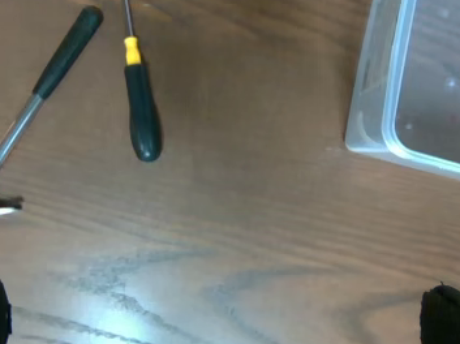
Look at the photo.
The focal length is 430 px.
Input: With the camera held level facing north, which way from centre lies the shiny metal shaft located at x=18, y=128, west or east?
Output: West
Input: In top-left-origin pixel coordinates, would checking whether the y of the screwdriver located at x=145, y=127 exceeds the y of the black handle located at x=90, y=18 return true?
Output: Yes
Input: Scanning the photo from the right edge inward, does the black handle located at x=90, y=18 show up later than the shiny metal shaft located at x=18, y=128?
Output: No
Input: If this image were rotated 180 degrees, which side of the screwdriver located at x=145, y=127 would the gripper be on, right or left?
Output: Left
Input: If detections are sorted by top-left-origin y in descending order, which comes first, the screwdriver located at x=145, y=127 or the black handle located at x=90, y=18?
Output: The screwdriver
